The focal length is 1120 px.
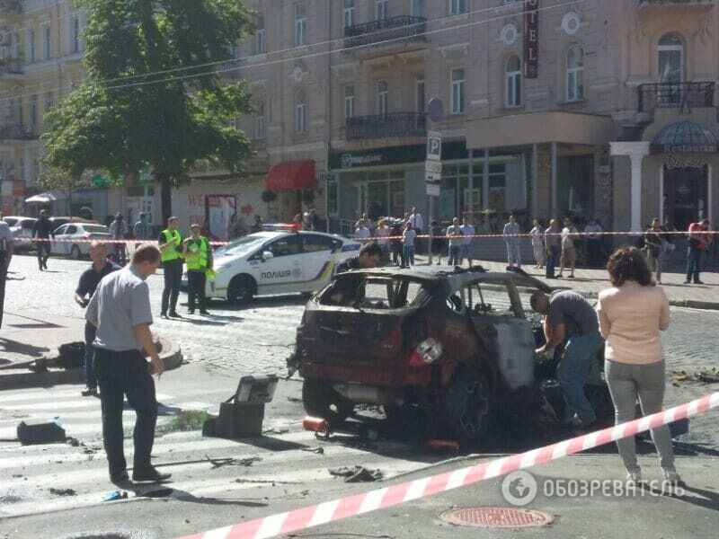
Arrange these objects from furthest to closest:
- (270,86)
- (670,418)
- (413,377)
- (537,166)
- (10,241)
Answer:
(270,86)
(537,166)
(10,241)
(413,377)
(670,418)

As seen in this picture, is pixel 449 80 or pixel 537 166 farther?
pixel 449 80

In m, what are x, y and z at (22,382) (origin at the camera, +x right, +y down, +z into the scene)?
(-4.13, 1.38, 13.74)

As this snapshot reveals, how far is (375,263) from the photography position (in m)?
12.6

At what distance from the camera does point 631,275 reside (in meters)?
7.78

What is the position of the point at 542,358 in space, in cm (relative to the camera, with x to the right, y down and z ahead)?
(173, 85, 1065)

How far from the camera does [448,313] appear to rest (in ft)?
32.5

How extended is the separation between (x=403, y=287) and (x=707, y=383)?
452 centimetres

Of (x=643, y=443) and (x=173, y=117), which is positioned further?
(x=173, y=117)

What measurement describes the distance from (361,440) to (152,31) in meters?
35.1

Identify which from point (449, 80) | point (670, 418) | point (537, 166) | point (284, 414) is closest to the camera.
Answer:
point (670, 418)

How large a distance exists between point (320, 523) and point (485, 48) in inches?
1338

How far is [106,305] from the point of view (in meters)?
8.36

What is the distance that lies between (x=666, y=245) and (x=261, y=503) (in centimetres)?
2237

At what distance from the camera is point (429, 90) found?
4072 centimetres

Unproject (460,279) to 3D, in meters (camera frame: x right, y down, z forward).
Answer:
(0.92, 0.09, 10.20)

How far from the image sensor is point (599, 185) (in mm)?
34406

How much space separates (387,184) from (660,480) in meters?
35.3

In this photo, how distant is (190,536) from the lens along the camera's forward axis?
5578 millimetres

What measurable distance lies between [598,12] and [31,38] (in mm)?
41899

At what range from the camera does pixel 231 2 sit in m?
44.4

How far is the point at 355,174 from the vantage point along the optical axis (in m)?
44.4

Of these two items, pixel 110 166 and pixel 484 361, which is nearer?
pixel 484 361
